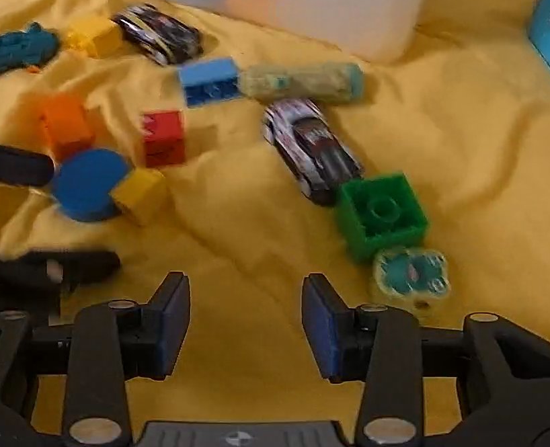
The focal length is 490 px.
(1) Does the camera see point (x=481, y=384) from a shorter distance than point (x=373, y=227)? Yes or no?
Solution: Yes.
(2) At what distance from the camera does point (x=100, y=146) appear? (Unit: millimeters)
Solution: 241 millimetres.
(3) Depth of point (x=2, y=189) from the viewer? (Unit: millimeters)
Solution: 222 millimetres.
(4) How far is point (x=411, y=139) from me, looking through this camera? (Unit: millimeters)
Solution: 254 millimetres.
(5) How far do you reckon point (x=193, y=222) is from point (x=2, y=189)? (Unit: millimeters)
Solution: 99 millimetres.
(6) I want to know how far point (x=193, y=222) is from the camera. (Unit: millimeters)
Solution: 221 millimetres.
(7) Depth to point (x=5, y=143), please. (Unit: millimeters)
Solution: 230 millimetres.
